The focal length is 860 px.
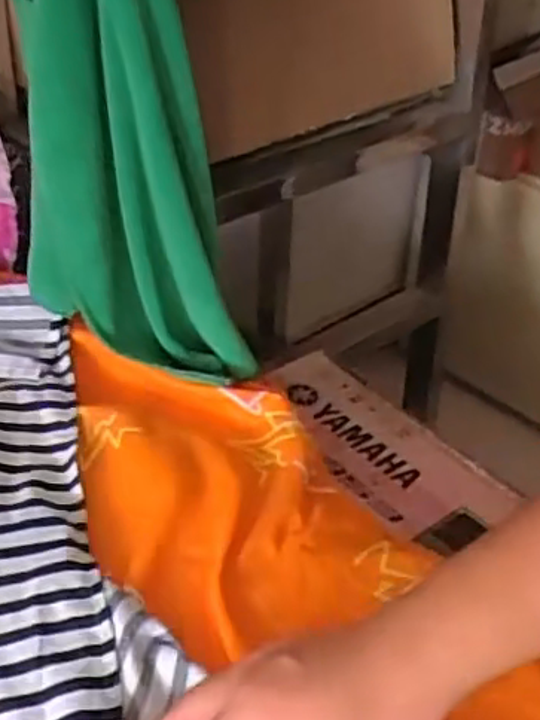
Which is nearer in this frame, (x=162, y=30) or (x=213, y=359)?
(x=162, y=30)

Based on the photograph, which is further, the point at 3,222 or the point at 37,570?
the point at 3,222

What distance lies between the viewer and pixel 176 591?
501 mm

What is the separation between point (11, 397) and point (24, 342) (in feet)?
0.20

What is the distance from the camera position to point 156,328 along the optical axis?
0.64m

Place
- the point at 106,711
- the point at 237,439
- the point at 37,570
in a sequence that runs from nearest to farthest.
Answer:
1. the point at 106,711
2. the point at 37,570
3. the point at 237,439

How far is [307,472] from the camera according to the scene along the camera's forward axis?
1.955ft

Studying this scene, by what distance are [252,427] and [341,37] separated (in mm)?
413

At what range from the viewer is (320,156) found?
0.75 meters

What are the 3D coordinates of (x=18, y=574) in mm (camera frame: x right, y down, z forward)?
(-148, 127, 496)

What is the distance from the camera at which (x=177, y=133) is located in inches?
22.79

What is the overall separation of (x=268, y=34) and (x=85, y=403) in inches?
14.69

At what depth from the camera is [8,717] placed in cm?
43.5

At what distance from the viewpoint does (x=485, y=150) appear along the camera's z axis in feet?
3.82

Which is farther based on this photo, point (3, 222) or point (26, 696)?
point (3, 222)

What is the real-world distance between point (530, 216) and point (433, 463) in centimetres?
62.2

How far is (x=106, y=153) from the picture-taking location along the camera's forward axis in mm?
578

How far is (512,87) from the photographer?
45.46 inches

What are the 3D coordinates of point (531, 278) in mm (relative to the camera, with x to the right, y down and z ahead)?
(366, -113, 1241)

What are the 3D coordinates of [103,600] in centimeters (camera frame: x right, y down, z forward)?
(-9.5, 13.7, 48.3)

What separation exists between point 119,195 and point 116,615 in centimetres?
28.6

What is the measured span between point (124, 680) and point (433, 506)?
0.30 metres

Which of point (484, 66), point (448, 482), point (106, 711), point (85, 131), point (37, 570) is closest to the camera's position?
point (106, 711)
